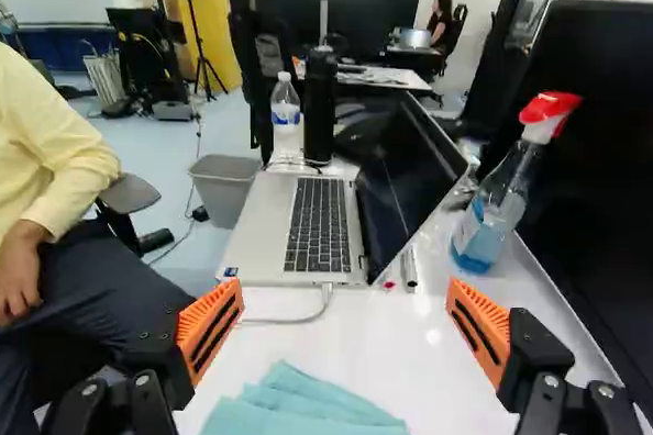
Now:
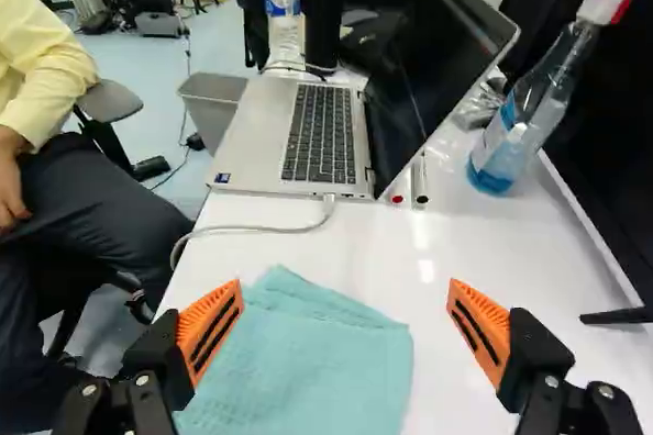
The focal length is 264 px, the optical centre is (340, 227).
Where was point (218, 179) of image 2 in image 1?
[227, 273]
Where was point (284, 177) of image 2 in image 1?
[286, 268]
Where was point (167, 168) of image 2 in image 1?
[171, 239]
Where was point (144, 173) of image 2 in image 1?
[150, 246]
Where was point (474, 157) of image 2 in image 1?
[455, 241]
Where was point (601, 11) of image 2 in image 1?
[540, 135]
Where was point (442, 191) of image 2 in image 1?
[429, 273]
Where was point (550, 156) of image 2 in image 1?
[522, 237]
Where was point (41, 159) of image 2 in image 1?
[58, 247]
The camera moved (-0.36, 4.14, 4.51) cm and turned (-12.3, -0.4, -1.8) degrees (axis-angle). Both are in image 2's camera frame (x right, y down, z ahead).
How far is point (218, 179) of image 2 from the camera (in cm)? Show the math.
In image 1: (227, 273)
Lens distortion: small
Corrected for the turn = (227, 273) rotated by (12.3, 0.4, 1.8) degrees = (230, 212)
Shift in y = 212 - 179 = 33 px
Pixels from centre = 212 - 227 = -15 px
Depth = (focal length × move down - pixels from centre × move ahead) / shift = (264 × 4.14 - (-15) × 4.51) / 33 = (1092.96 - (-67.65)) / 33 = 1160.61 / 33 = 35.2 cm
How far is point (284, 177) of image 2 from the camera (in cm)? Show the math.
In image 1: (286, 268)
Lens distortion: small
Corrected for the turn = (286, 268) rotated by (12.3, 0.4, 1.8) degrees = (288, 209)
Shift in y = 209 - 177 = 32 px
Pixels from centre = 209 - 227 = -18 px
Depth = (focal length × move down - pixels from centre × move ahead) / shift = (264 × 4.14 - (-18) × 4.51) / 32 = (1092.96 - (-81.18)) / 32 = 1174.14 / 32 = 36.7 cm
